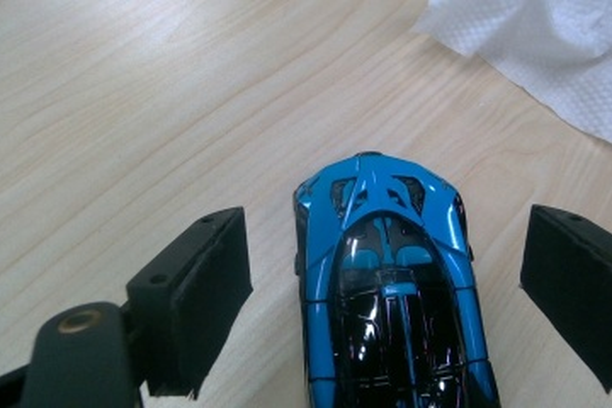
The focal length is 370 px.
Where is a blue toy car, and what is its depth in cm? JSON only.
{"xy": [393, 337], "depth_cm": 12.0}
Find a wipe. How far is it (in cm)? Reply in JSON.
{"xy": [594, 55], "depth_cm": 19.2}
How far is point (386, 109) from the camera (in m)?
0.189
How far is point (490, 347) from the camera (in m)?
0.150
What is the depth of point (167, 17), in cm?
19.8
